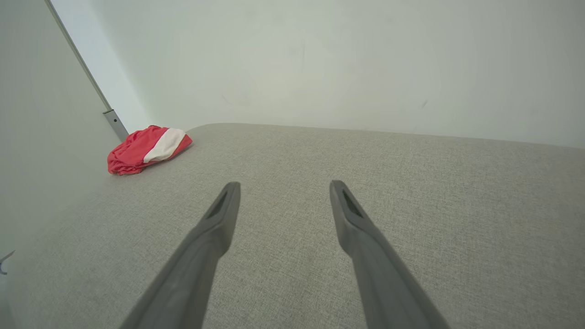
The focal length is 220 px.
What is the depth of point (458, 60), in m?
0.39
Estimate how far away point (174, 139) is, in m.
0.45
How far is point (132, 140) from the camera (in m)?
0.46
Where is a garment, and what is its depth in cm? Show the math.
Pixel: (151, 145)
Endpoints: (107, 165), (184, 131)
Size in pixels = √((184 - 107)² + (165 - 131)²) = 84 px
Real size ≈ 16.1 cm
Depth = focal length · real size / size in pixels = 220 · 16.1 / 84 = 42.2 cm
